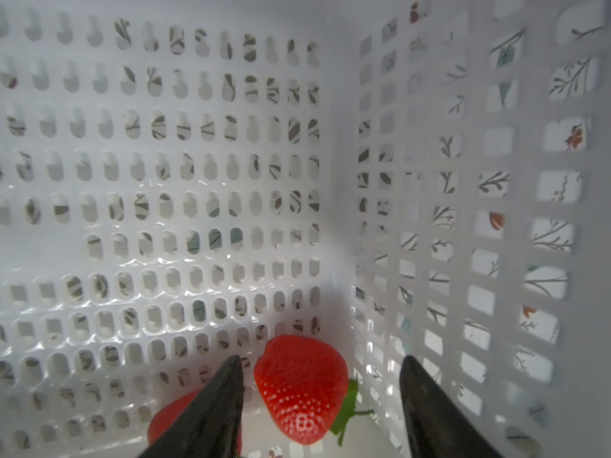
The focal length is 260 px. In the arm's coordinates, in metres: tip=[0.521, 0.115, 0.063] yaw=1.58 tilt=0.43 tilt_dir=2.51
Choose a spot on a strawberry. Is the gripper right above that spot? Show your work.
Strawberry: at (301, 387)
Going straight down, the gripper lands at: (305, 317)
Offset right in the image ≈ -0.006 m
Offset up in the image ≈ -0.019 m
Image right, in the arm's axes = (cos(yaw), sin(yaw)) = (cos(1.58), sin(1.58)) = (-0.009, 1.000)
Image up, in the arm's axes = (-sin(yaw), cos(yaw)) = (-1.000, -0.009)
Move = offset right × image right + offset up × image up = -0.006 × (-0.009, 1.000) + (-0.019) × (-1.000, -0.009) = (0.019, -0.006) m
New position = tip + move = (0.521, 0.115) + (0.019, -0.006) = (0.540, 0.109) m
Length of the move = √(0.019² + (-0.006)²) = 0.01992 m
Lined up (within 0.02 m)? 0.01992 < 0.02, so yes
